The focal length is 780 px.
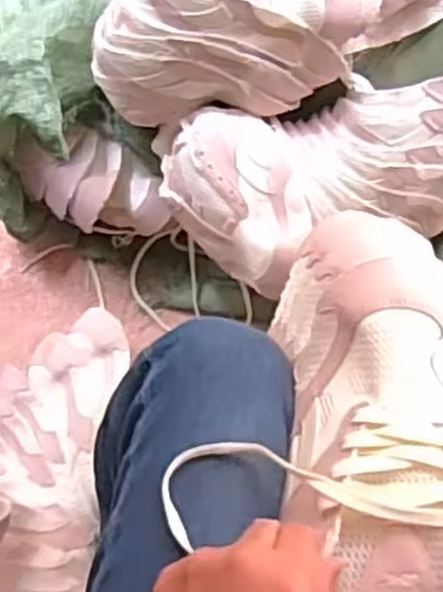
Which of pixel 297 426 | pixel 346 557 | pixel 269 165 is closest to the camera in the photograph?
pixel 346 557

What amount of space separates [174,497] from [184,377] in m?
0.070

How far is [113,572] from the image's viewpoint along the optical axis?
0.454 m

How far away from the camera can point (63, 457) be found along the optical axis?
30.86 inches

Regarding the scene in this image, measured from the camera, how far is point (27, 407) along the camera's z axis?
80.8 centimetres

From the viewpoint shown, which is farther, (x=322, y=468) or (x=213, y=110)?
(x=213, y=110)

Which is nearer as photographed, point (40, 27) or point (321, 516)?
point (321, 516)

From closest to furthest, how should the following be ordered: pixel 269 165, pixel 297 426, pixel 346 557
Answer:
pixel 346 557
pixel 297 426
pixel 269 165

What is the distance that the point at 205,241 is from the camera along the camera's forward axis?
31.92 inches

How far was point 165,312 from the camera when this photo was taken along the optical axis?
0.960 meters

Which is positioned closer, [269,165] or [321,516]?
[321,516]

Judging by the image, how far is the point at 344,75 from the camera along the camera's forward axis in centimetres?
77.1

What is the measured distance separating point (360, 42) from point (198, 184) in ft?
0.723

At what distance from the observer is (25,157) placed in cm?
89.1

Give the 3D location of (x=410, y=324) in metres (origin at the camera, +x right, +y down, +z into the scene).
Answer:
(0.112, 0.016, 0.459)

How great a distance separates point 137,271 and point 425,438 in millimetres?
597

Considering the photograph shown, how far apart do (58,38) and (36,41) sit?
29mm

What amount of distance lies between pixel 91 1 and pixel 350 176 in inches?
13.91

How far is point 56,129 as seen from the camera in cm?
77.4

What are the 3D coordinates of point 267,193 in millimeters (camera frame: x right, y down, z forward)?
(45, -99, 746)

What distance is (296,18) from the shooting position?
2.301ft

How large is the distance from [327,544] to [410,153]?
0.453 m

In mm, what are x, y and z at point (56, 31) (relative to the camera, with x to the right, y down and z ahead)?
(-173, -276, 800)
